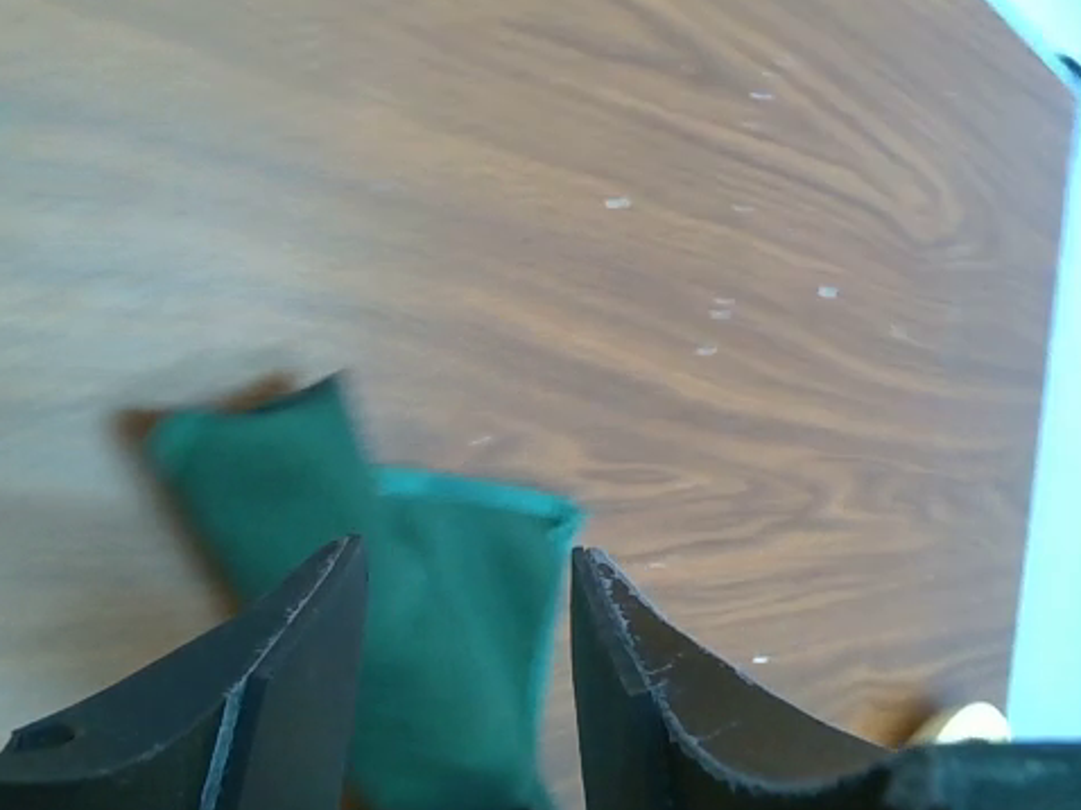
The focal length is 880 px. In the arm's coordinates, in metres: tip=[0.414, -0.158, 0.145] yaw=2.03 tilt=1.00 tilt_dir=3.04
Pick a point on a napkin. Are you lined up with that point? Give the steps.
Napkin: at (435, 639)
Spot straight below the gripper: (190, 486)
Gap right in the image ≈ 0.078 m
Gap up in the image ≈ -0.055 m
Image right, in the arm's axes = (cos(yaw), sin(yaw)) = (cos(2.03), sin(2.03)) = (-0.443, 0.896)
Image up, in the arm's axes = (-sin(yaw), cos(yaw)) = (-0.896, -0.443)
Move = gap right * image right + gap up * image up = 0.078 * (-0.443, 0.896) + (-0.055) * (-0.896, -0.443) = (0.015, 0.094) m
Target = tip + move = (0.414, -0.158) + (0.015, 0.094) = (0.429, -0.064) m
Distance to move = sqrt(0.015^2 + 0.094^2) = 0.095 m
Lined up (within 0.02 m)? 0.095 >= 0.02, so no
